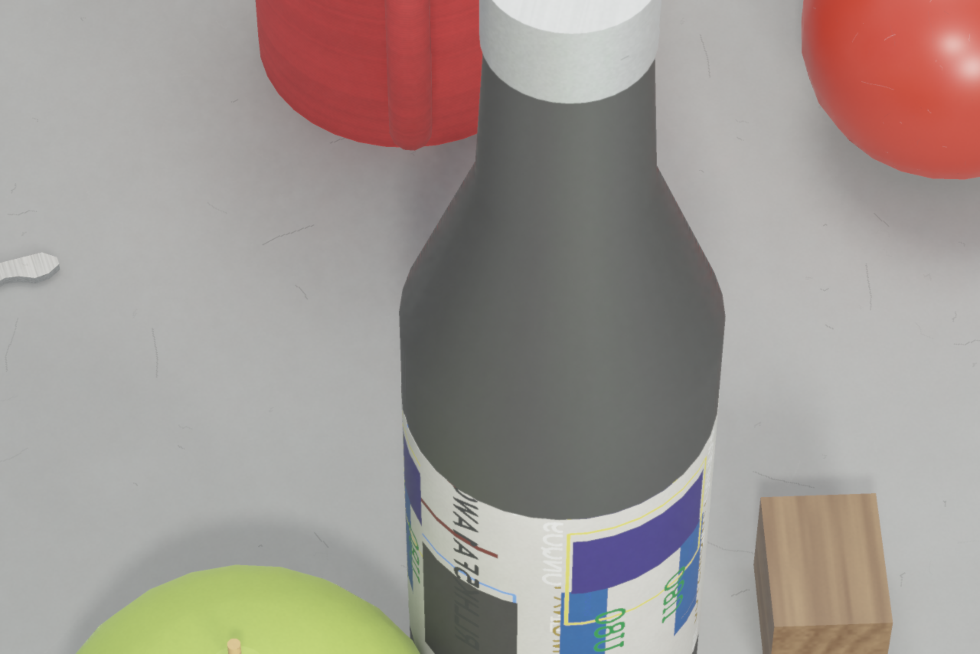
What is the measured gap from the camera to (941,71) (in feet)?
2.646

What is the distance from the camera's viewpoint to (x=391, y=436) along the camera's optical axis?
80.7cm

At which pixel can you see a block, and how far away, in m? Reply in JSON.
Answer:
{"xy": [821, 576], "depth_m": 0.753}

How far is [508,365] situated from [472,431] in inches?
0.71

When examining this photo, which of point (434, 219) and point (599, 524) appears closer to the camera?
point (599, 524)

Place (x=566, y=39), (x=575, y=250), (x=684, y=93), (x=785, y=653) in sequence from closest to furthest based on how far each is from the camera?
(x=566, y=39) < (x=575, y=250) < (x=785, y=653) < (x=684, y=93)

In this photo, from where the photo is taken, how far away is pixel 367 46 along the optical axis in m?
0.832

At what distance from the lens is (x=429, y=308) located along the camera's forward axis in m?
0.639

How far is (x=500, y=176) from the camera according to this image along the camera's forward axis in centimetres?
60.7

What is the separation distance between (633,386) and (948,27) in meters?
0.205

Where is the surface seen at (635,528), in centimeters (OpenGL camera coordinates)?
(2.7, -3.8, -66.2)

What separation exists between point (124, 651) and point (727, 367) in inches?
7.45

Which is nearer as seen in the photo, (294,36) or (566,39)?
(566,39)

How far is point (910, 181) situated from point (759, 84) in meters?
0.047

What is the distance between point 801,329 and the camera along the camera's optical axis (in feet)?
2.710

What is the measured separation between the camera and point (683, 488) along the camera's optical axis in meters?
0.664

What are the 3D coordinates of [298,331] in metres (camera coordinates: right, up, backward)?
(-0.044, -0.001, -0.826)

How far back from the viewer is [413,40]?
77.8 cm
